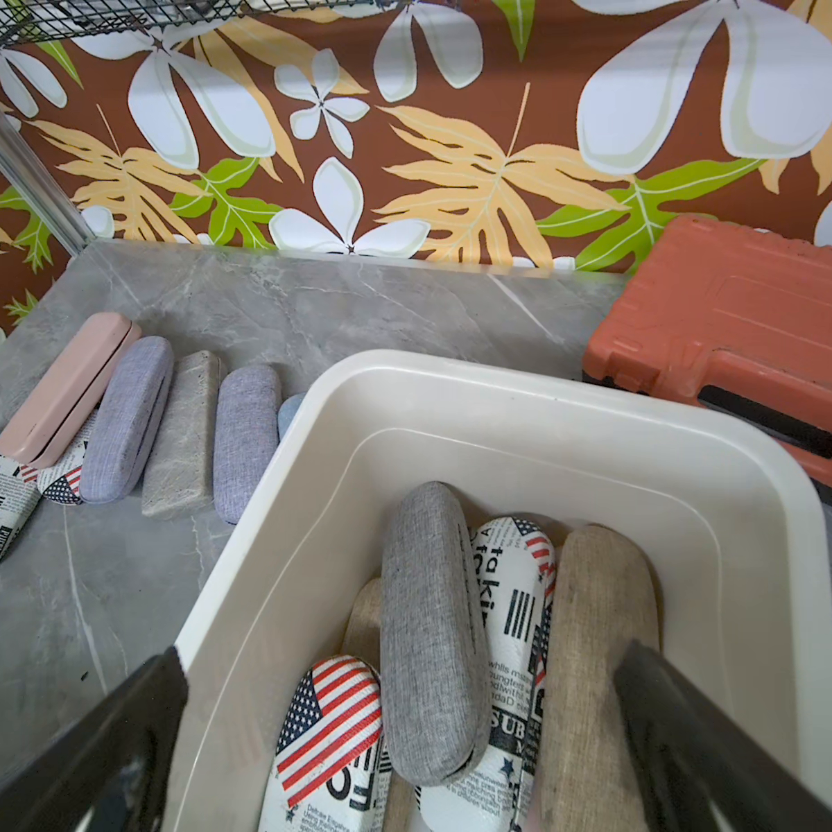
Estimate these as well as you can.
1. In order to align with the storage box near x=559, y=452, should the arm translate left or right? Tell me briefly.
Going by the photo, right.
2. Robot, how far forward along the tool axis is the storage box near x=559, y=452 from your fingertips? Tell me briefly.
About 0.15 m.
